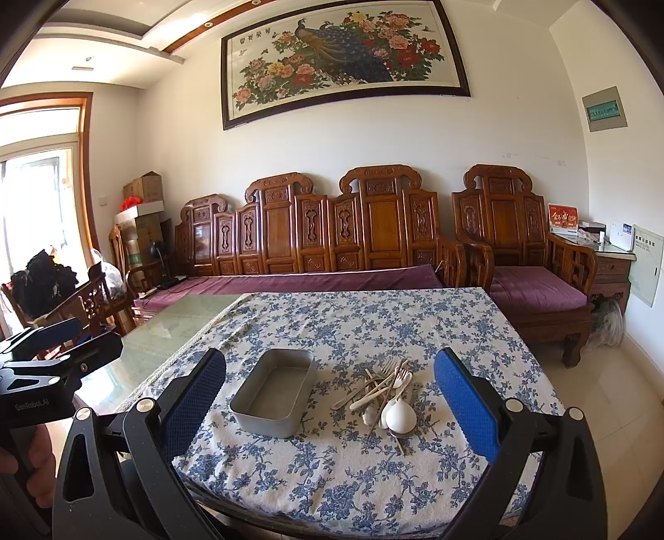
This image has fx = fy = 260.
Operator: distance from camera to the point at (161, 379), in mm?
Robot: 541 mm or so.
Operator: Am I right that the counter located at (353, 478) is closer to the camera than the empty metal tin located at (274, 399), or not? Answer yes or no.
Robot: Yes
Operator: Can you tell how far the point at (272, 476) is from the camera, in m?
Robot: Estimated at 0.305 m.
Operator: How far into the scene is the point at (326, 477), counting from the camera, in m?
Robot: Estimated at 0.303 m.
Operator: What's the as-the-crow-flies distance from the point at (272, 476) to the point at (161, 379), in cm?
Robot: Around 43.6 cm.
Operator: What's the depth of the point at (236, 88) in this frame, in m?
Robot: Maybe 1.480 m.
